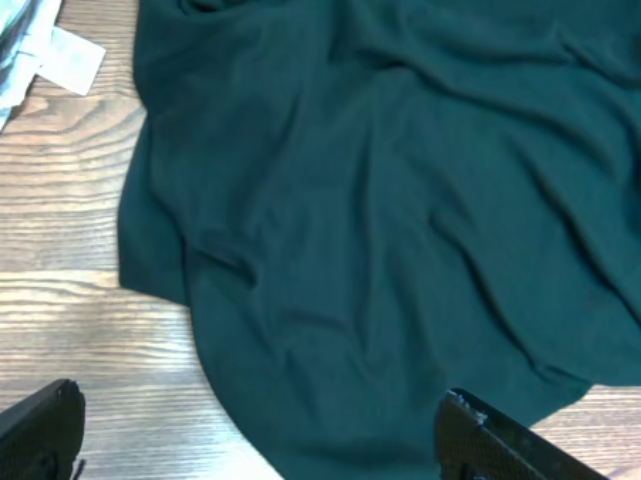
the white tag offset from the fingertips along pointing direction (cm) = 27.7
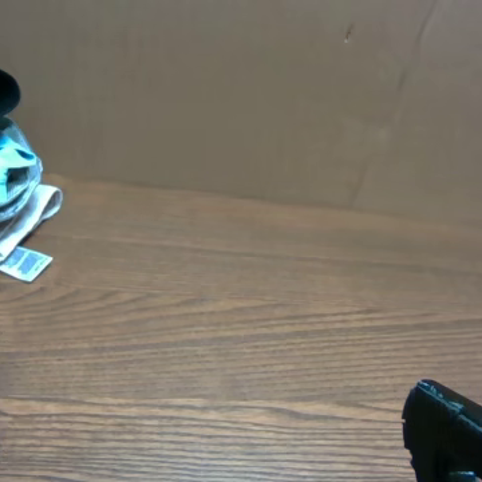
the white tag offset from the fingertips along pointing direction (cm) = 28.2
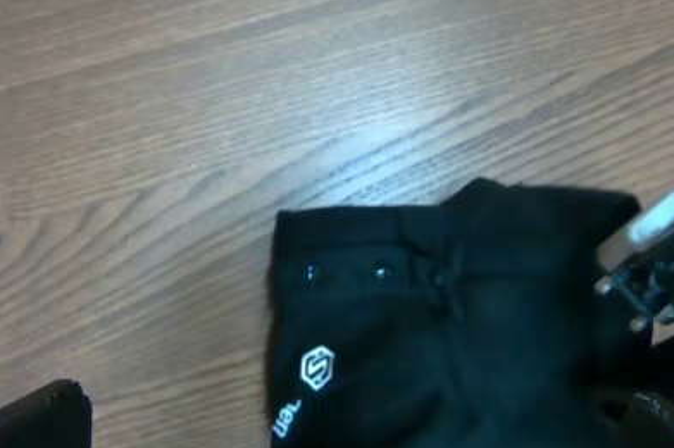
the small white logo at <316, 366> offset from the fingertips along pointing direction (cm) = 17.2
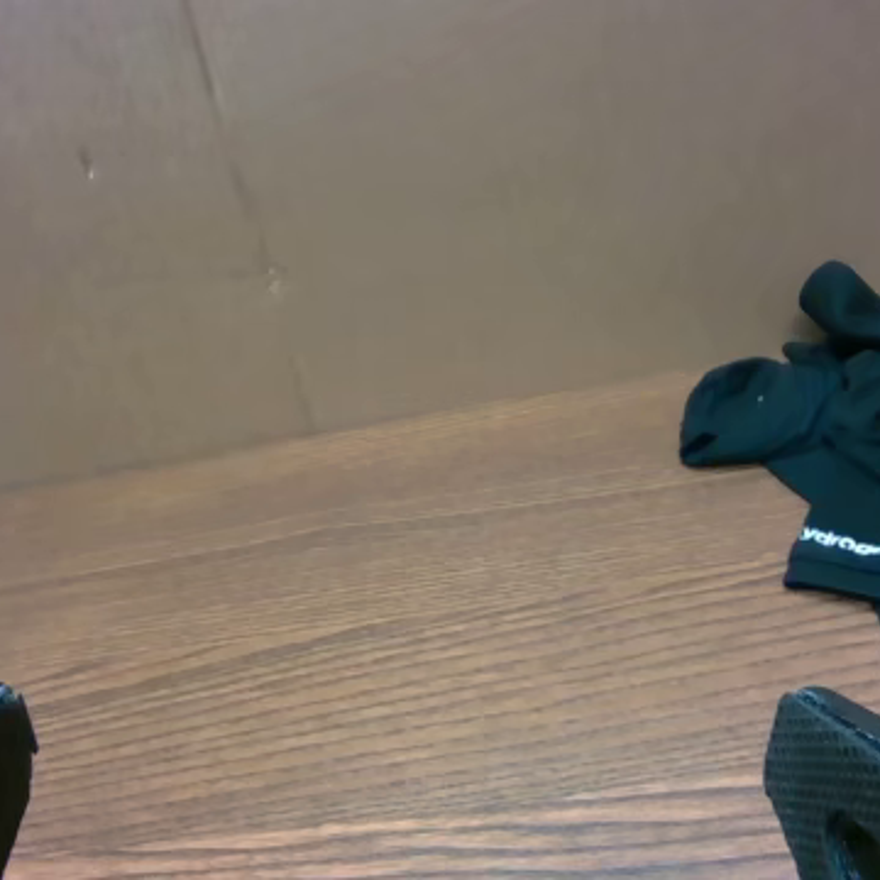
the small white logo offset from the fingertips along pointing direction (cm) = 25.6
